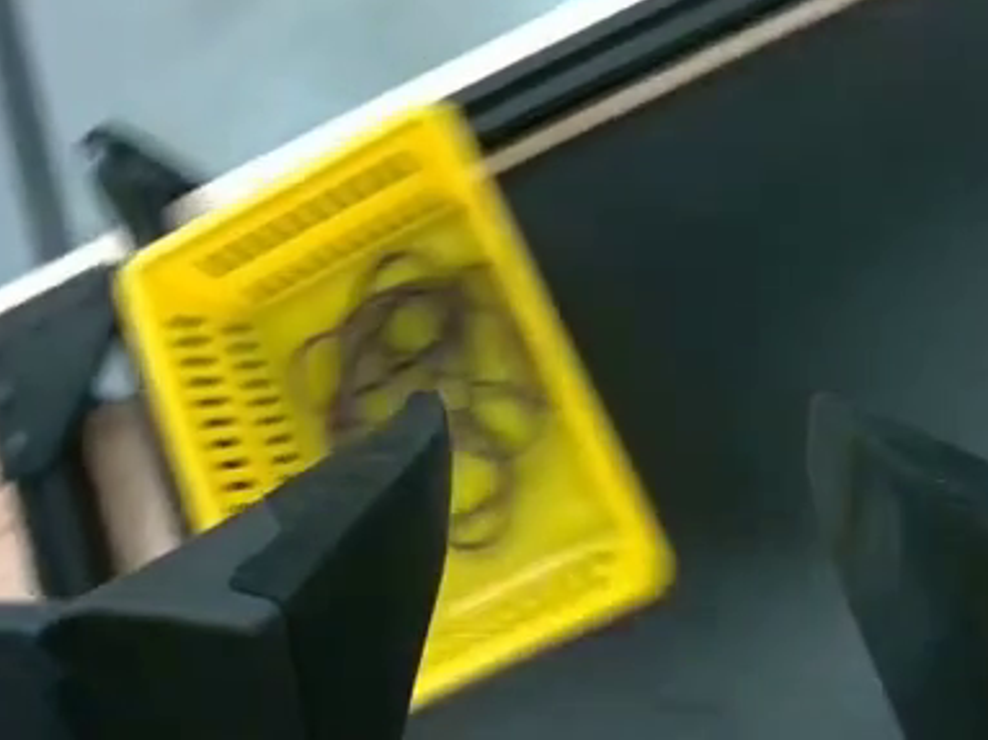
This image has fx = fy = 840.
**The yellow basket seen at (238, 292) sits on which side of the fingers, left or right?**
left

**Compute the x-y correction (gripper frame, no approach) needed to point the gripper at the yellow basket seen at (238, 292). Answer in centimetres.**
left 11.6 cm, down 4.1 cm

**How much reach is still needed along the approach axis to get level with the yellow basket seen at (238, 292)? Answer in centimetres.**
about 16.0 cm

